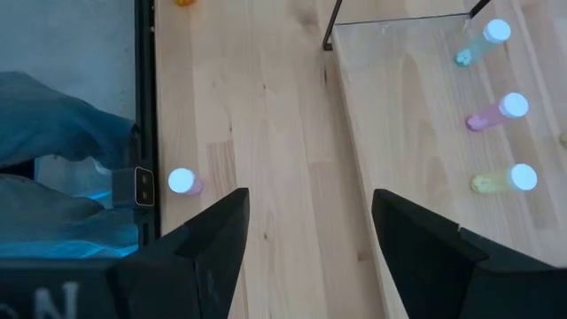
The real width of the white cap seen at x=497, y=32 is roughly 29 mm.
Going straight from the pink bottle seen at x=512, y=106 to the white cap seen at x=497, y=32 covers 89 mm.
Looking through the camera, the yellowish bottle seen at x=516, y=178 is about 285 mm away.
